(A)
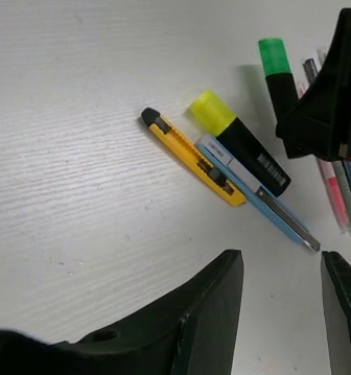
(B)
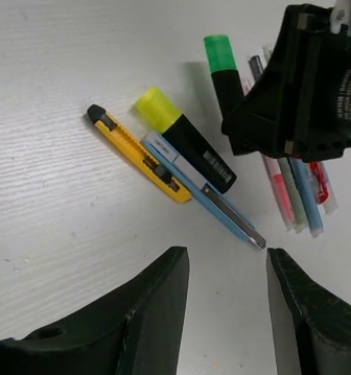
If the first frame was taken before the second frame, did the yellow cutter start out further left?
No

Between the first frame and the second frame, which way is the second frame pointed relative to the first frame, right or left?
Right

